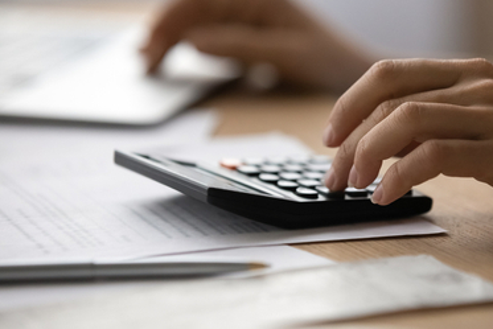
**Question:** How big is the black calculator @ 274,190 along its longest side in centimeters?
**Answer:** Roughly 14 centimeters

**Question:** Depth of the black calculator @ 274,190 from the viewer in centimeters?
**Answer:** Roughly 51 centimeters

